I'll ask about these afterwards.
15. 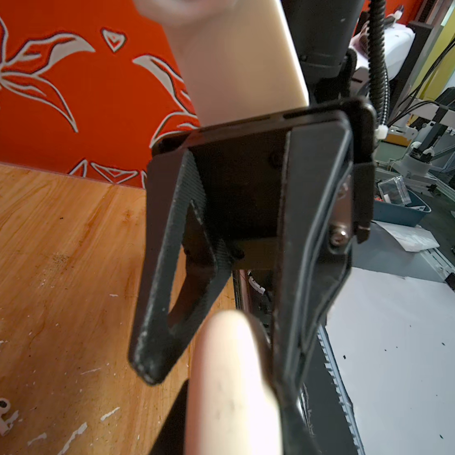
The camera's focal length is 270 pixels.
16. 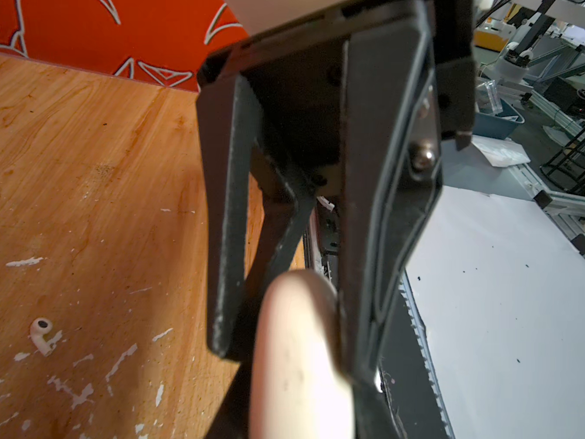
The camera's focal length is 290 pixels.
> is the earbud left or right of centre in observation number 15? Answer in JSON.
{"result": "left"}
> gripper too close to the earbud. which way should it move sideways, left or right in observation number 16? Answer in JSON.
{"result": "right"}
